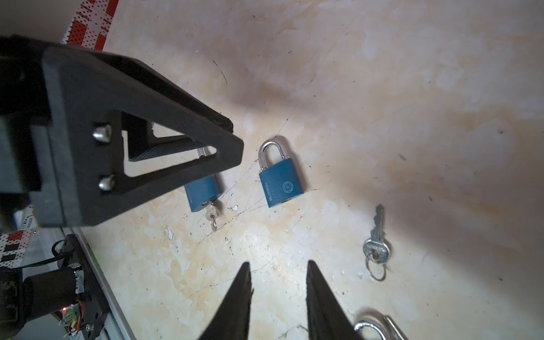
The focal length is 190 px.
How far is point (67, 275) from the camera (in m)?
0.325
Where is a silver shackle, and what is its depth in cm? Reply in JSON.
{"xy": [272, 142], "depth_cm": 20.3}
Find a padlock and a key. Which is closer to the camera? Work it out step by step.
Padlock: pixel (280, 181), depth ≈ 18.1 cm
Key: pixel (210, 208), depth ≈ 22.2 cm
Comparison: 18.1 < 22.2
Closer to the camera: padlock
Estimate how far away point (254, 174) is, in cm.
21.2
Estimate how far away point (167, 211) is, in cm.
27.3
